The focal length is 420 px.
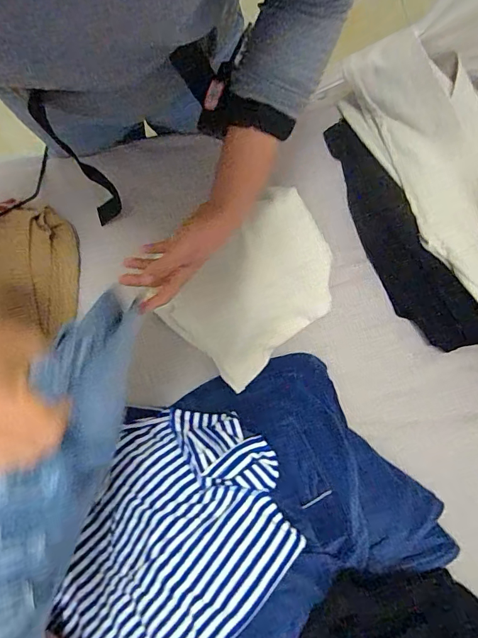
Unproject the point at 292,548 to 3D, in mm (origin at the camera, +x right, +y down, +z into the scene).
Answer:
(62, 261, 487)

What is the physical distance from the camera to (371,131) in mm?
652

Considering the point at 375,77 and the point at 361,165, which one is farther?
the point at 361,165

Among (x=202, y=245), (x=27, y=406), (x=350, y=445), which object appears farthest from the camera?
(x=350, y=445)

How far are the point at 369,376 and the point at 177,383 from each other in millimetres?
310

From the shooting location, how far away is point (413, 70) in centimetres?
54.3

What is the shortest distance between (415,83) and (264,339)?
1.331 ft

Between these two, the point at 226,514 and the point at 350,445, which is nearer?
the point at 226,514

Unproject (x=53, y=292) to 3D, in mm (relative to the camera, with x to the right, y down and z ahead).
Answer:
(-278, -41, 633)

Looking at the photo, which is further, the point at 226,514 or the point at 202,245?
the point at 226,514

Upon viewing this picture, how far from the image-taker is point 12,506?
11.10 inches

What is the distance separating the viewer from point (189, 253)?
0.426 m

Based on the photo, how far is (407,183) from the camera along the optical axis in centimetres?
62.3

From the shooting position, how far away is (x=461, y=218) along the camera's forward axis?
23.09 inches

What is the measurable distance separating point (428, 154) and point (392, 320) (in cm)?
24.8

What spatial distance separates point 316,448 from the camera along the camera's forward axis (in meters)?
0.562

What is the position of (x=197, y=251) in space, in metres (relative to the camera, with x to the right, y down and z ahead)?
(-0.042, -0.069, 0.425)

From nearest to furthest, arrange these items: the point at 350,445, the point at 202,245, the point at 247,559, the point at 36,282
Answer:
the point at 202,245
the point at 247,559
the point at 350,445
the point at 36,282

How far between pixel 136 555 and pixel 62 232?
46.1 centimetres

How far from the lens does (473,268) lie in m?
0.570

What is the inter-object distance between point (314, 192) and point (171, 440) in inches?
17.64

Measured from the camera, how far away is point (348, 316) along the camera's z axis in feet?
2.158

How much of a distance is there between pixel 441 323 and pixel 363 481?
0.255m
